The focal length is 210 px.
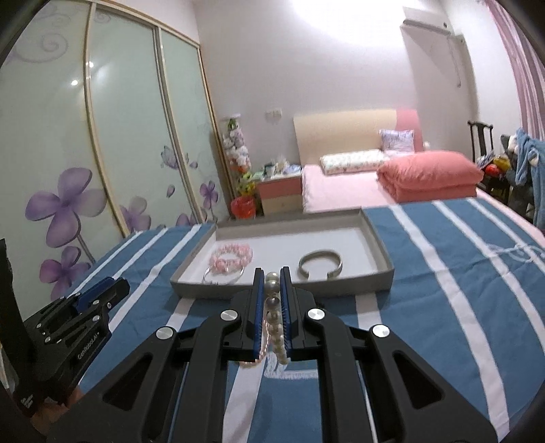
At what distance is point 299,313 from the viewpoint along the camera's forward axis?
0.079m

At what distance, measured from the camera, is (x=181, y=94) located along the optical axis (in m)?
1.534

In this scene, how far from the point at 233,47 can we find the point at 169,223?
6.824 ft

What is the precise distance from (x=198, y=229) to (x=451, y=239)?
1.953ft

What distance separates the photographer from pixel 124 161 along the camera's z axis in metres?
0.984

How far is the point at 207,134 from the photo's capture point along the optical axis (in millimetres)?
2029

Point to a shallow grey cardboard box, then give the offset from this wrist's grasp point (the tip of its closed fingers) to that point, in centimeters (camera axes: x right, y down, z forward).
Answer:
(378, 239), offset (16.2, -0.9, 16.5)

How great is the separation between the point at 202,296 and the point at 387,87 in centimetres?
258.1

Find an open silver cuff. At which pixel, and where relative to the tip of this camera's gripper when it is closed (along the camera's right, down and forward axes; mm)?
(320, 264), offset (75, 31, 191)

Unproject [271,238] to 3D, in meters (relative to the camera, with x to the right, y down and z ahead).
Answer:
(-0.002, 0.035, 0.427)

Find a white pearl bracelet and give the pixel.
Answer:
(273, 300)

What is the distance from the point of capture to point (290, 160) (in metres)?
2.294

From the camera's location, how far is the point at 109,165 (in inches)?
33.95

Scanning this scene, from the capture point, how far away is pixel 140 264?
430mm

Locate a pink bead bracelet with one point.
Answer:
(232,256)

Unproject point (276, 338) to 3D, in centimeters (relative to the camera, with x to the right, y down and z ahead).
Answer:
(0.2, 6.9, 11.0)

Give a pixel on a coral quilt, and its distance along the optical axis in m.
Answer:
(429, 174), 0.959 m

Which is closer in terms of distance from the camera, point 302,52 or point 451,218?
point 451,218

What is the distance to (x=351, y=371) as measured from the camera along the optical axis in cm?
4.6

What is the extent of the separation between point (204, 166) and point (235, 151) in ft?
1.275

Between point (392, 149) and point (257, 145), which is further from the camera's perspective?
point (257, 145)

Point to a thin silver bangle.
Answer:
(223, 278)

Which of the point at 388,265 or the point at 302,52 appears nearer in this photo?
the point at 388,265
